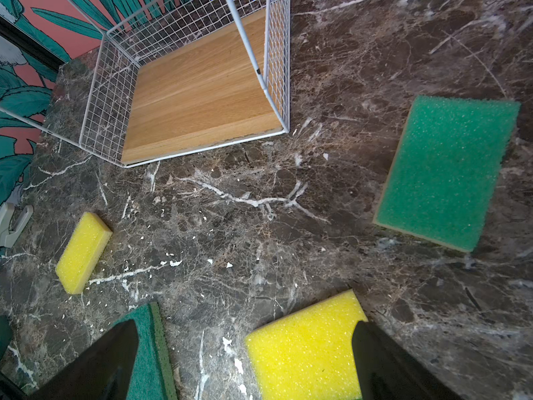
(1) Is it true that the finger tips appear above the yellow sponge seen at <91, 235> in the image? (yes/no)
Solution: no
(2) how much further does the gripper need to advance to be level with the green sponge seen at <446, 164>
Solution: 11.8 cm
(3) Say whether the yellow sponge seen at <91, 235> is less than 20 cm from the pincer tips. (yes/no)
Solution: no
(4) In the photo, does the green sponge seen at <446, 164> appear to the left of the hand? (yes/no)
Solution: no
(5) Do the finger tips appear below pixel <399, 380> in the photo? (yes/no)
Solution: no
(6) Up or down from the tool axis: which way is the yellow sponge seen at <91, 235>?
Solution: down
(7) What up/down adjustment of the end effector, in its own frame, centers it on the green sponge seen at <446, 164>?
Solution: 3.3 cm up
